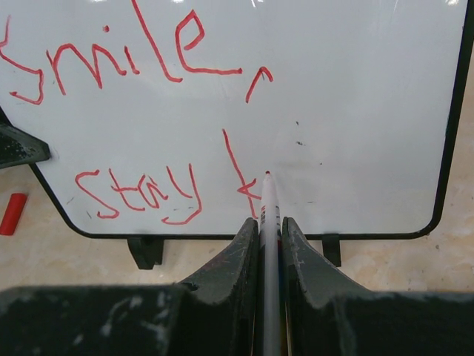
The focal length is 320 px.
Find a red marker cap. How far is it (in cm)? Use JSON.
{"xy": [18, 196], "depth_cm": 31.8}
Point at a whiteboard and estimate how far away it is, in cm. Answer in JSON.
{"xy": [180, 96], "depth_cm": 19.5}
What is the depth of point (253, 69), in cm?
18.0
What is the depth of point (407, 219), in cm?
21.9
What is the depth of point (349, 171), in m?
0.21
